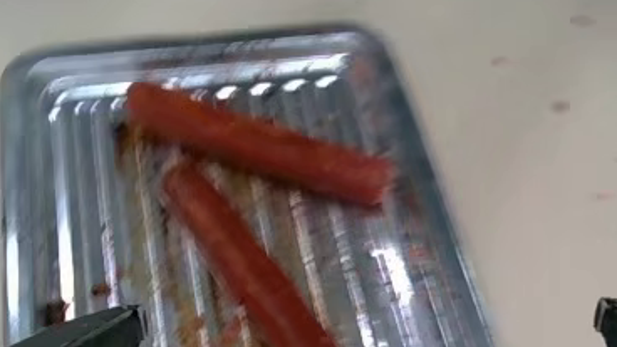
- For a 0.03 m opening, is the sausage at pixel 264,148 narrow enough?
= yes
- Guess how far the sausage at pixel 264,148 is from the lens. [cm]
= 21.4
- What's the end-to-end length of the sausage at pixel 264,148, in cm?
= 9.0
